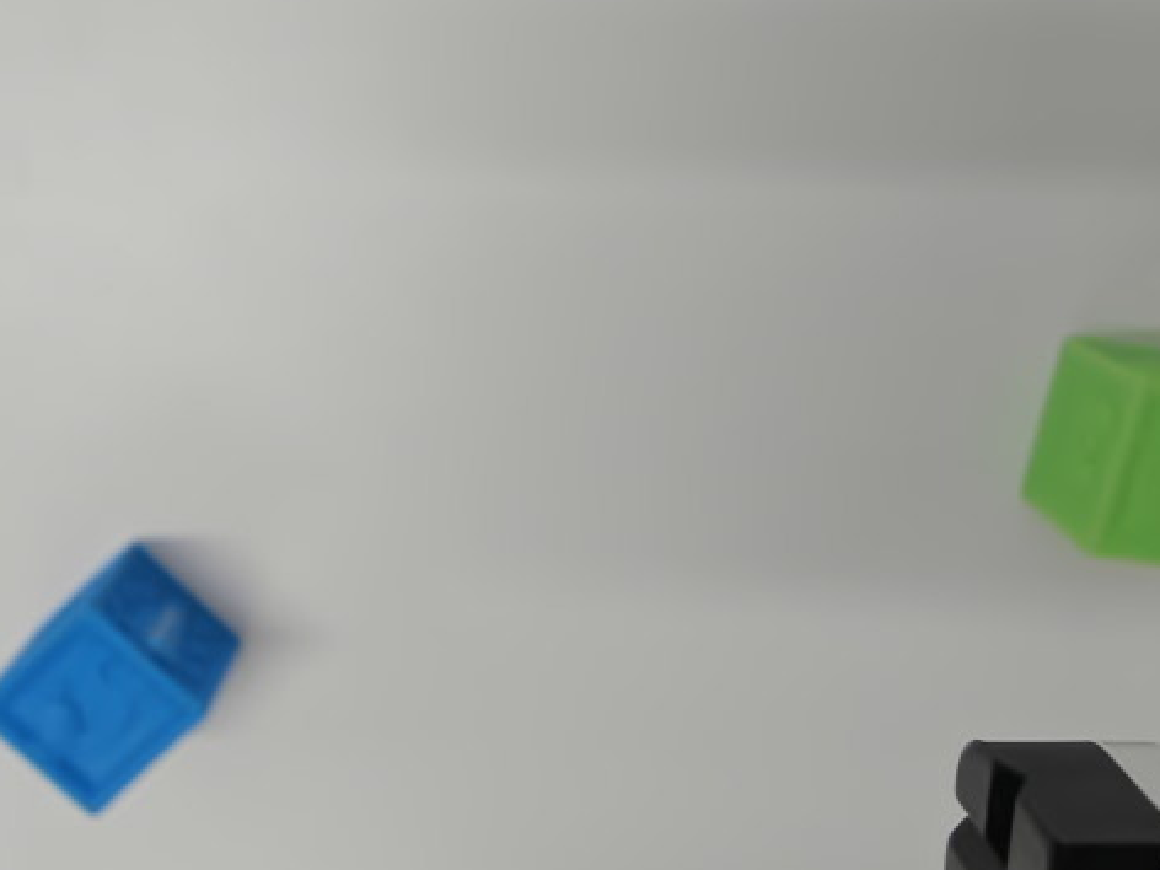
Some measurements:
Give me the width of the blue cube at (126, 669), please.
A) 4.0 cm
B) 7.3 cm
B) 7.3 cm
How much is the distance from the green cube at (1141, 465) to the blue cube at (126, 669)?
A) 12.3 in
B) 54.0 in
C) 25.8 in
A) 12.3 in
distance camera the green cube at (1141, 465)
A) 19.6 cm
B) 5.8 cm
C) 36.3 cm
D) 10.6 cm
C) 36.3 cm
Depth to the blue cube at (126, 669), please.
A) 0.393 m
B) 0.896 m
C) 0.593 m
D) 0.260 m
A) 0.393 m
